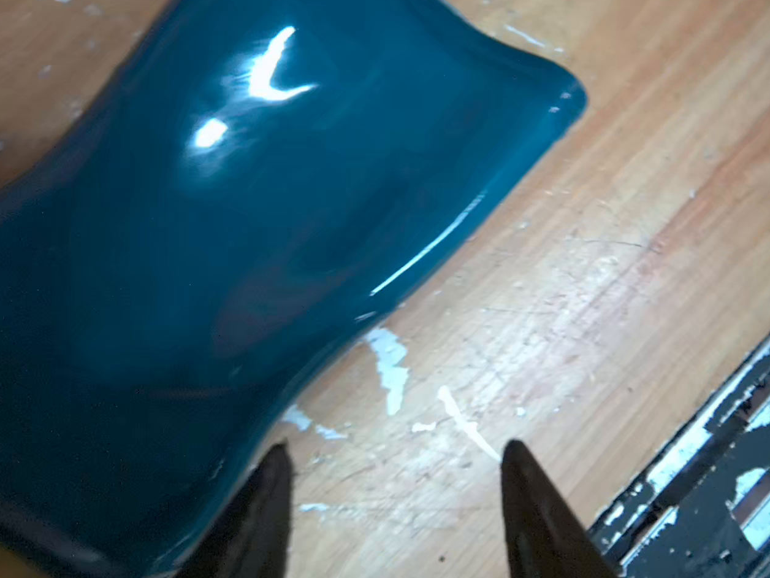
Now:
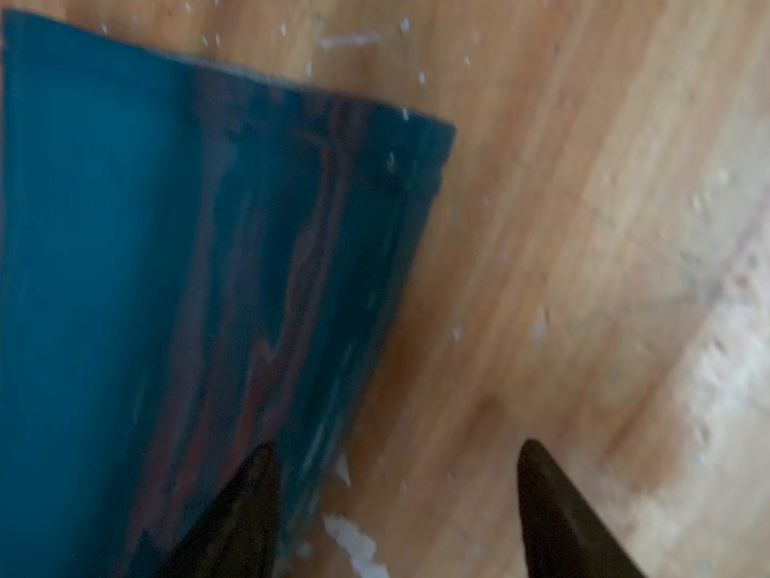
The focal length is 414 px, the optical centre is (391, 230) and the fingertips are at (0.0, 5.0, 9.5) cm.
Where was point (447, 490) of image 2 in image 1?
[478, 319]
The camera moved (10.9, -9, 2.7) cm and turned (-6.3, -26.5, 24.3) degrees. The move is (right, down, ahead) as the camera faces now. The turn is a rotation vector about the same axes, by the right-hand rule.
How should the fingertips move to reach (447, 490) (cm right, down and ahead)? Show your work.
Match in image 1: (478, 319)
Lens distortion: small
Without the rotation = (478, 319) rotated by (6.3, 26.5, -24.3) degrees = (739, 188)
Shift in y = 188 − 490 = -302 px
Pixels from centre = 188 − 230 = -42 px
Depth = (focal length × move down − pixels from centre × move ahead) / shift = (414 × (-9) − (-42) × 2.7) / (-302) = (-3726 − (-113.4)) / (-302) = -3612.6 / (-302) = 12.0 cm
Right of the camera ≈ 1.6 cm
Down from the camera ≈ 7.1 cm
From the fingertips = (right, down, depth) − fingertips = (1.6, 7.1, 12.0) − (0.0, 5.0, 9.5) = (1.6, 2.1, 2.5) cm
Between the fingers? no
